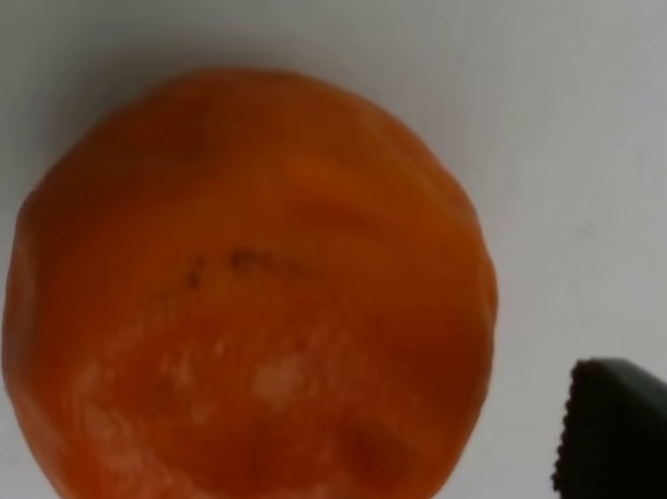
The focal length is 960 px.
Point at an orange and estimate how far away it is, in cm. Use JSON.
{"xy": [252, 299], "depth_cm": 12.1}
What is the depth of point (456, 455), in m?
0.135
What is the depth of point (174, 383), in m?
0.125
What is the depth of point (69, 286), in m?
0.128
